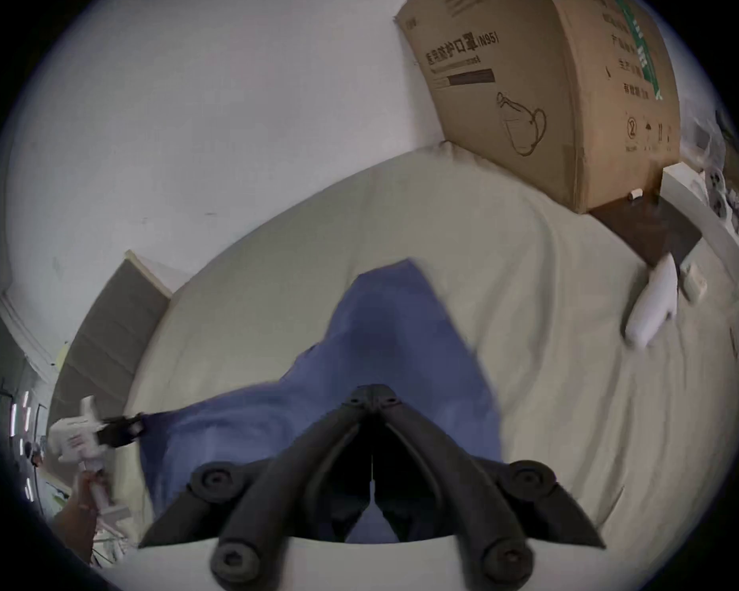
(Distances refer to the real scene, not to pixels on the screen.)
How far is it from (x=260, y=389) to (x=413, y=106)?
2.823 feet

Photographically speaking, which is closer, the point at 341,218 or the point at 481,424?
the point at 481,424

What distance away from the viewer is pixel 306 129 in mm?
589

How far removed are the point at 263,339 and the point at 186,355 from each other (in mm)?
303

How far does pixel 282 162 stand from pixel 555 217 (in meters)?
0.787

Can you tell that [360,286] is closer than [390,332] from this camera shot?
No

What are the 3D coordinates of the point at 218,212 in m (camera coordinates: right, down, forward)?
(-0.605, -0.334, 0.733)

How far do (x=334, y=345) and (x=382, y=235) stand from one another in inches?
8.15

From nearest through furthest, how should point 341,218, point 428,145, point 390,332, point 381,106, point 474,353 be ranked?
point 474,353, point 390,332, point 341,218, point 381,106, point 428,145

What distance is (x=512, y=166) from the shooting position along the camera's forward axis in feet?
1.181

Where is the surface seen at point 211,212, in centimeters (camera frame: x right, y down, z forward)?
(-64.2, -33.4, 72.7)

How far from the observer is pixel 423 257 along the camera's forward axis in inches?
11.81

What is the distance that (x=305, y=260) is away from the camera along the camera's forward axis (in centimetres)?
42.9

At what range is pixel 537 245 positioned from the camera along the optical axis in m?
0.231

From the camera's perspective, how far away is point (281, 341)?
1.012 feet

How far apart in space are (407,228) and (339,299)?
16.3 centimetres

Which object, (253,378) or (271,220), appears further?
(271,220)

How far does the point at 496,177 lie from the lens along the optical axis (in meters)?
0.363

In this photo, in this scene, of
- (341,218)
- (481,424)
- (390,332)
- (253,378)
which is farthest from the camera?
(341,218)

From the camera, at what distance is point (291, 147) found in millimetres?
624

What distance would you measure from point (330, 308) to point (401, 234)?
16.4cm

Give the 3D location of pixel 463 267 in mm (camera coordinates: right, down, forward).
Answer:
(116, -35, 260)

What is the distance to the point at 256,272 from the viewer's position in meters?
0.505
